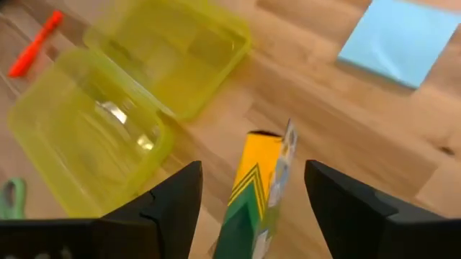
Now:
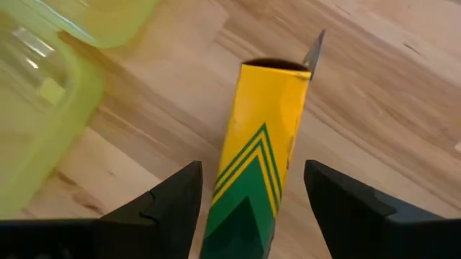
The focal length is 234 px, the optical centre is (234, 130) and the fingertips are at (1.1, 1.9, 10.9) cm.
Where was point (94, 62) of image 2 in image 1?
[172, 128]
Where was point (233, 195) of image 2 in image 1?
[238, 201]
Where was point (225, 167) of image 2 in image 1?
[234, 187]
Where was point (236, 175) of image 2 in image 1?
[240, 191]
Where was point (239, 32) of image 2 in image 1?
[260, 111]
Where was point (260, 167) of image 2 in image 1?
[254, 187]
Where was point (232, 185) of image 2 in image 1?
[237, 196]
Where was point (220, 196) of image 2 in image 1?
[231, 203]
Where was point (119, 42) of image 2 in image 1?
[188, 116]
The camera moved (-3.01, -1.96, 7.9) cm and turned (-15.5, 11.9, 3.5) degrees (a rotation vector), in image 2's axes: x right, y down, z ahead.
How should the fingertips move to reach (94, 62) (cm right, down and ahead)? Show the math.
Match in image 1: (172, 128)
Lens distortion: small
With the camera's turn undone = (172, 128) rotated by (15.5, -11.9, -3.5) degrees = (110, 66)
Parallax in x = 110 - 94 = 16 px
Pixels from centre = 110 - 234 = -124 px
Depth = (focal length · move right - pixels from centre · move ahead) / parallax = (234 · (-3.01) - (-124) · 7.9) / 16 = (-704.34 - (-979.6)) / 16 = 275.26 / 16 = 17.2 cm
Right of the camera = (x - centre x) · depth / focal length = (94 - 234) · 17.2 / 234 = -10.3 cm
Down from the camera = (y - centre y) · depth / focal length = (62 - 130) · 17.2 / 234 = -5.0 cm
Offset = (right, down, depth) - fingertips = (-10.3, -5.0, 17.2) - (1.1, 1.9, 10.9) = (-11.4, -6.9, 6.3) cm
If I closed now, would that point be between the fingertips? no
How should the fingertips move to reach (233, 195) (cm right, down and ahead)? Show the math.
Match in image 1: (238, 201)
Lens distortion: small
With the camera's turn undone = (238, 201) rotated by (15.5, -11.9, -3.5) degrees = (192, 137)
Parallax in y = 137 - 195 = -58 px
Pixels from centre = 137 - 130 = 7 px
Depth = (focal length · move down - pixels from centre · move ahead) / parallax = (234 · (-1.96) - 7 · 7.9) / (-58) = (-458.64 - 55.3) / (-58) = -513.94 / (-58) = 8.9 cm
Right of the camera = (x - centre x) · depth / focal length = (233 - 234) · 8.9 / 234 = 0.0 cm
Down from the camera = (y - centre y) · depth / focal length = (195 - 130) · 8.9 / 234 = 2.5 cm
Offset = (right, down, depth) - fingertips = (0.0, 2.5, 8.9) - (1.1, 1.9, 10.9) = (-1.1, 0.6, -2.0) cm
If I closed now, would that point be between the fingertips? yes
